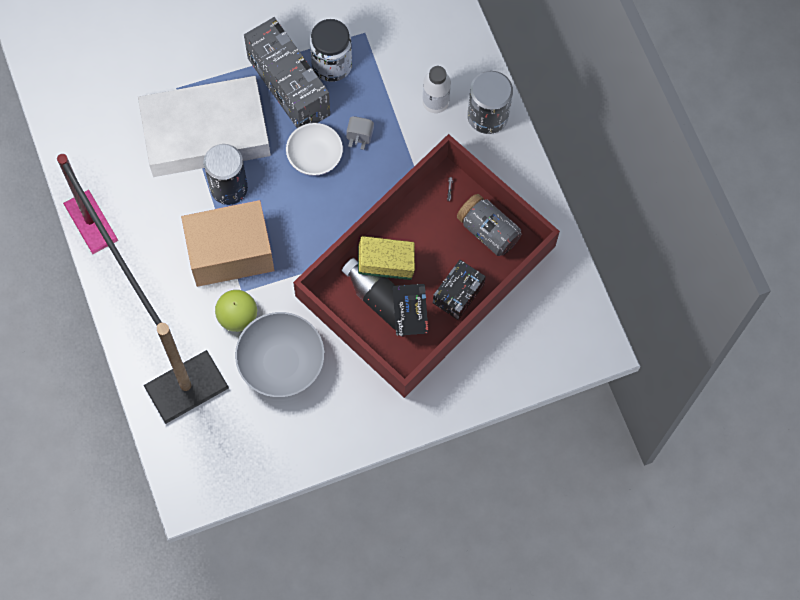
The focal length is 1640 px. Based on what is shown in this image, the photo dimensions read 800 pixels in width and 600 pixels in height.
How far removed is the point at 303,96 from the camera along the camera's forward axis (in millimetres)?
2842

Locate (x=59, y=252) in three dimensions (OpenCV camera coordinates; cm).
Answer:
(-79.9, -11.1, 385.5)

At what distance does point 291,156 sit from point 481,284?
41.0cm

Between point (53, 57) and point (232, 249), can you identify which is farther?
point (53, 57)

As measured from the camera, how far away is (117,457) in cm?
369.8

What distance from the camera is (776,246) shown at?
388.2 cm

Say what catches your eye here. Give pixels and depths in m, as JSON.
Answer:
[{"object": "charger", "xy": [359, 131], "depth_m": 2.879}, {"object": "card", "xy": [410, 309], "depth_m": 2.743}]

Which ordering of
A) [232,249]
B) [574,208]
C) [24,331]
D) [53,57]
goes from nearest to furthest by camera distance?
[232,249] → [53,57] → [574,208] → [24,331]

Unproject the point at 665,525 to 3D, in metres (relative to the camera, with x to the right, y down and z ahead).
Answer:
(0.592, 0.503, 3.664)

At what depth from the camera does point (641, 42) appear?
272.7 cm

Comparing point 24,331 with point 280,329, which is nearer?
point 280,329

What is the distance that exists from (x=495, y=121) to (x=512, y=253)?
235 mm

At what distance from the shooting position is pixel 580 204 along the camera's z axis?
3460 millimetres

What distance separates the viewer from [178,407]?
274.3 cm

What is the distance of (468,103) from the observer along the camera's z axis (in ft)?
9.67

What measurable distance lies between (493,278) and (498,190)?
0.15 meters

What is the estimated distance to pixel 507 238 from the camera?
2796 millimetres

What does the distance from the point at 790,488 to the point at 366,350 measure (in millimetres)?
1394
